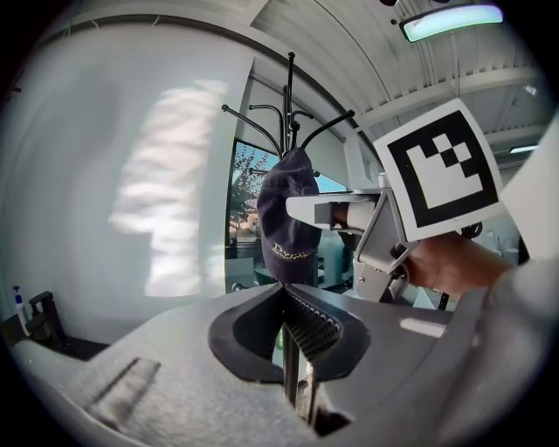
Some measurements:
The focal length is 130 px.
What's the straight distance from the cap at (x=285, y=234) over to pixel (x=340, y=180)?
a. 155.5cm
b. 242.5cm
a.
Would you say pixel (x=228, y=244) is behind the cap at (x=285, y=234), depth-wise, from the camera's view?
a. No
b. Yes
b.
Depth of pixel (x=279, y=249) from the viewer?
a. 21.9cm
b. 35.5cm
a.
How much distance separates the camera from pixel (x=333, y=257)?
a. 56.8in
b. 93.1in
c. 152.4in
a.
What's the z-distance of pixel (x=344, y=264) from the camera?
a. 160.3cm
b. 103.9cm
a.
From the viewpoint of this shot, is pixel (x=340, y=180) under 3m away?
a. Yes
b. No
a.
